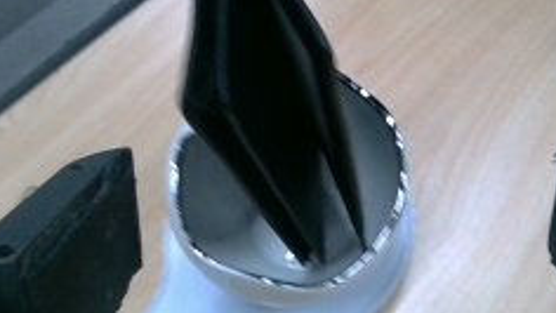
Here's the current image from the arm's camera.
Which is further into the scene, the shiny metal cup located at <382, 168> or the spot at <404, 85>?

the spot at <404, 85>

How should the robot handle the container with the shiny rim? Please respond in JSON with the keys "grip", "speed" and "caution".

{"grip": "gentle but secure", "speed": "slow", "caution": "Keep the container upright and avoid striking the object that extends into it."}

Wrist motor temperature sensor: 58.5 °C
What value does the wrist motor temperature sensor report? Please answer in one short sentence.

The wrist motor temperature sensor reports 58.5 °C.

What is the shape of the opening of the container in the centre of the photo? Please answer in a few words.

Roughly round

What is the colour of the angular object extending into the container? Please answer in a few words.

Black

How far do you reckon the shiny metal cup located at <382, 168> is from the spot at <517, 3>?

0.238 m

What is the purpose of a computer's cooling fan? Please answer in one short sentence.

A cooling fan moves air through a computer to prevent its components from overheating.

